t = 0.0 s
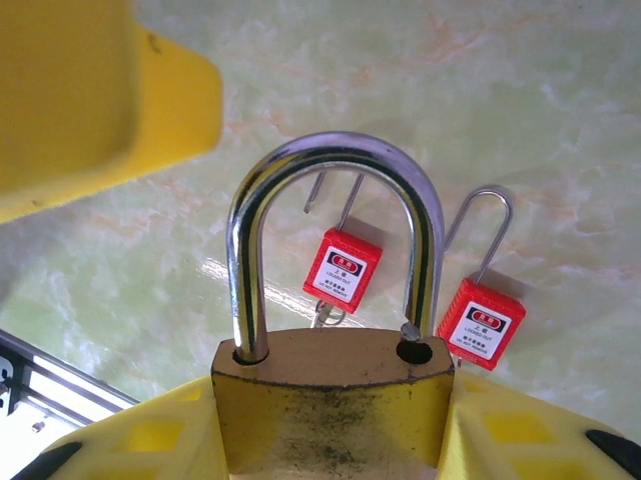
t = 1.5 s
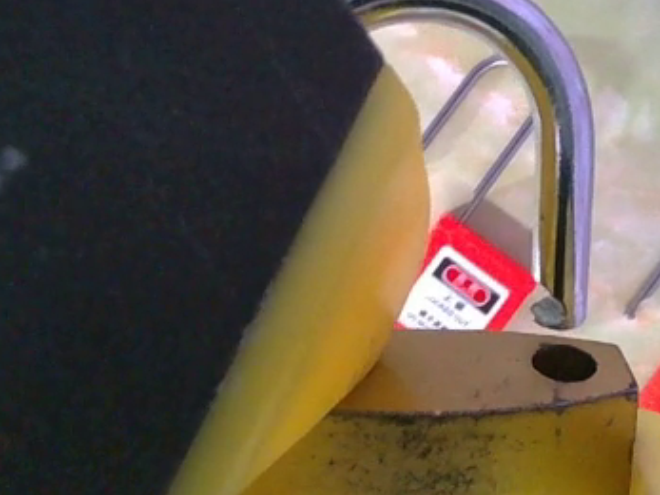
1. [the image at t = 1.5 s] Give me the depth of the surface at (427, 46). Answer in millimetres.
That's 256 millimetres.
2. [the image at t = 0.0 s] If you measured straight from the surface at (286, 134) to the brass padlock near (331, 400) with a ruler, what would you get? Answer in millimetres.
The distance is about 220 millimetres.
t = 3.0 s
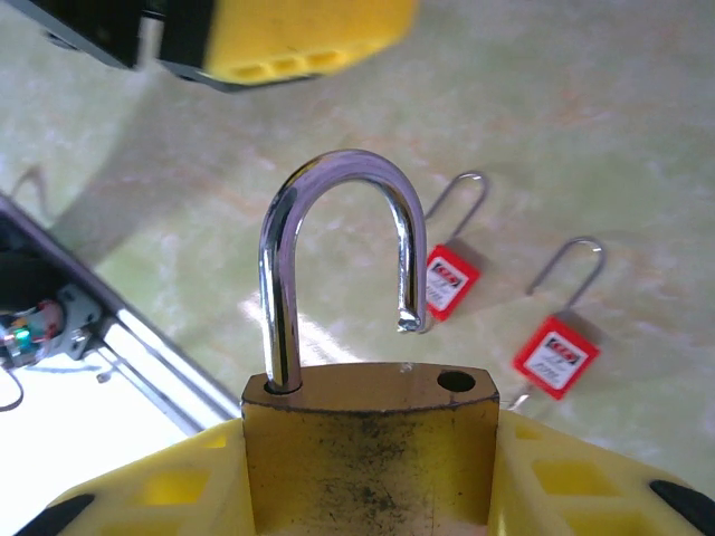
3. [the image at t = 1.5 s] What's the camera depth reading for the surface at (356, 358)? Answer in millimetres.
It's 73 millimetres away.
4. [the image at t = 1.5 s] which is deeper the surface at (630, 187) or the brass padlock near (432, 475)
The surface at (630, 187), by depth.
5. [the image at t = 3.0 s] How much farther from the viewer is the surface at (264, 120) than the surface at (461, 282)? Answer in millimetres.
Around 68 millimetres, I think.
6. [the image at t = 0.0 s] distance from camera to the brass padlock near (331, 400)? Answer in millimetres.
Depth: 73 millimetres.
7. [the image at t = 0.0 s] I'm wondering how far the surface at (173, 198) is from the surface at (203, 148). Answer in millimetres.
The distance is about 245 millimetres.
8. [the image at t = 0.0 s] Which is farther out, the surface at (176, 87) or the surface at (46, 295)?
I think the surface at (46, 295).
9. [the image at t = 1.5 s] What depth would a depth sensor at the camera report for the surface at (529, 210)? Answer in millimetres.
Around 258 millimetres.
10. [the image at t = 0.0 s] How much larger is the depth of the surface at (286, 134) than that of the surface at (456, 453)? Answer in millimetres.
The gap is 197 millimetres.
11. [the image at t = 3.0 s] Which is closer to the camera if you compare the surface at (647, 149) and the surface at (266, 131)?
the surface at (647, 149)
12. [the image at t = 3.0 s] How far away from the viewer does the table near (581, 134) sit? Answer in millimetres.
About 307 millimetres from the camera.
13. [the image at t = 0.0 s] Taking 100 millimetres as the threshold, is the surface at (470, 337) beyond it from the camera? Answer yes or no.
yes
